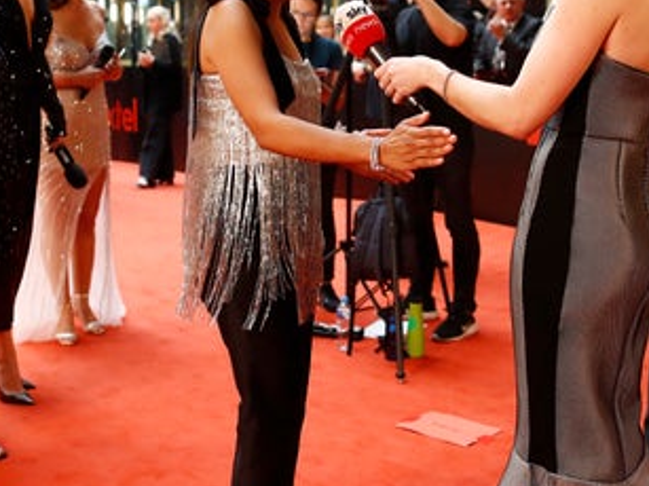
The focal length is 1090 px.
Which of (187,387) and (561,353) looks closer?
(561,353)

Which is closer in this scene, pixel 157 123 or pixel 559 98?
pixel 559 98

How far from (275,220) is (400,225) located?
265 centimetres

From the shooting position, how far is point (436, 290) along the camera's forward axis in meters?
5.72

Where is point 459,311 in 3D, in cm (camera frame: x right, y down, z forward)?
(62, 31, 491)

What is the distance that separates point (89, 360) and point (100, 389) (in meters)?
0.42

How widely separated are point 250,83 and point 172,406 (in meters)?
2.14

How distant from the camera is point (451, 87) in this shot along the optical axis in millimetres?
2004

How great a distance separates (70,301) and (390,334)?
1434 mm

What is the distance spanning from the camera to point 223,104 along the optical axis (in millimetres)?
2228

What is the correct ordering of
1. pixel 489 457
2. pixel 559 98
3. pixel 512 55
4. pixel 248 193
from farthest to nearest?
pixel 512 55
pixel 489 457
pixel 248 193
pixel 559 98

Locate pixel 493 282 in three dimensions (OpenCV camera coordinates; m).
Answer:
(0.96, 0.22, 6.11)

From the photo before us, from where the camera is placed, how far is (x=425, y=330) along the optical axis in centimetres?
489

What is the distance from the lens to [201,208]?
2313 mm

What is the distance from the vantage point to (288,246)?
2258 millimetres

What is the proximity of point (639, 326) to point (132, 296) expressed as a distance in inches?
159

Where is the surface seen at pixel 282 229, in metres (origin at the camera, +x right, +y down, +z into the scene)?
(-0.09, -0.03, 2.26)

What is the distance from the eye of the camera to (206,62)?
220 centimetres

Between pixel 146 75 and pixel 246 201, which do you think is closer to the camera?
pixel 246 201

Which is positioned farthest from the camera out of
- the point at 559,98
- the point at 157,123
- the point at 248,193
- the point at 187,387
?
the point at 157,123

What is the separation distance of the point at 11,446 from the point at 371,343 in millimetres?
1773

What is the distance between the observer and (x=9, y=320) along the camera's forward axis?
4010 mm

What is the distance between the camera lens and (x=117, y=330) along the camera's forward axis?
5075mm
